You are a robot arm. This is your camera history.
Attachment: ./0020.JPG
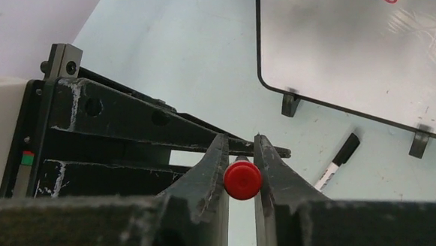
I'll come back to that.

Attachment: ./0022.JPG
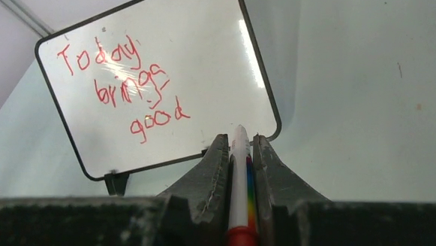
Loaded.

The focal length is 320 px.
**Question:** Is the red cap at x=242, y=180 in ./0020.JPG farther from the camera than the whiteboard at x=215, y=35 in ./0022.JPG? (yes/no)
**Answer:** no

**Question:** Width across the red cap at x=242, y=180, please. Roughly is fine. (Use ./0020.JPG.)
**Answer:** about 1 cm

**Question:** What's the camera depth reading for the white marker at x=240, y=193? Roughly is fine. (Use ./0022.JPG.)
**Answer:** about 9 cm

